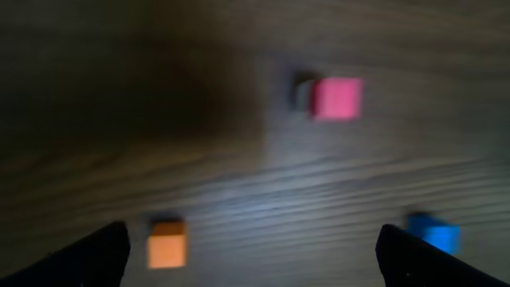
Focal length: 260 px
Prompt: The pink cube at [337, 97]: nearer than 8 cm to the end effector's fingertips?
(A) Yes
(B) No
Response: (B) No

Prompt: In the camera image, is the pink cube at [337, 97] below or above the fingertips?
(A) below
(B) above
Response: (B) above

